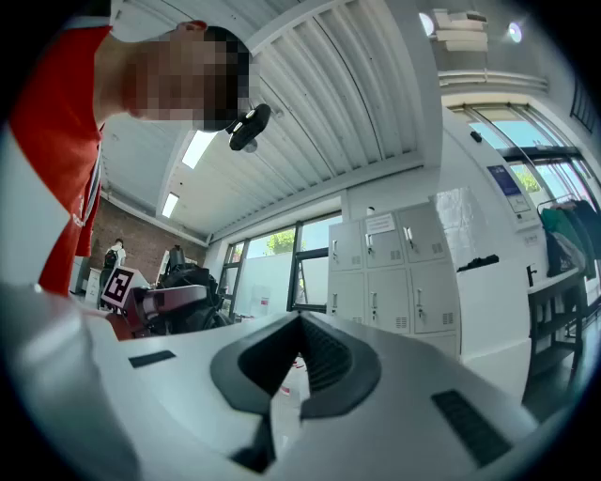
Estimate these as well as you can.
Q: Which one's nearer, pixel (368,244) or pixel (398,303)? Reply in plain English.
A: Pixel (398,303) is the nearer one.
Q: Point to any lockers. Answer "not visible" if you can't see it.
A: (394,273)
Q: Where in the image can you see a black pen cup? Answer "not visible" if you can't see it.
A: not visible
